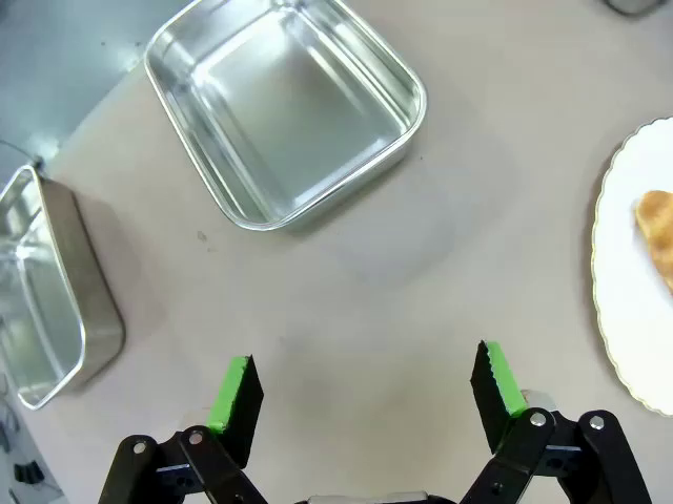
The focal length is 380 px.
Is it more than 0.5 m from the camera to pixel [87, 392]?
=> No.
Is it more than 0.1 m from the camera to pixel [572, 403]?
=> Yes.
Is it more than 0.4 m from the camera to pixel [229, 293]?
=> No.
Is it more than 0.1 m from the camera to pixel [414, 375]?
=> Yes.
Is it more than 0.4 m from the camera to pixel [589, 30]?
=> No.
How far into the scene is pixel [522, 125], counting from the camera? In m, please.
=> 0.227 m.
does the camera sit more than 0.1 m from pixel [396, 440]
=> Yes.
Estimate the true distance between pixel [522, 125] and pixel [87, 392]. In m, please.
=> 0.406 m.
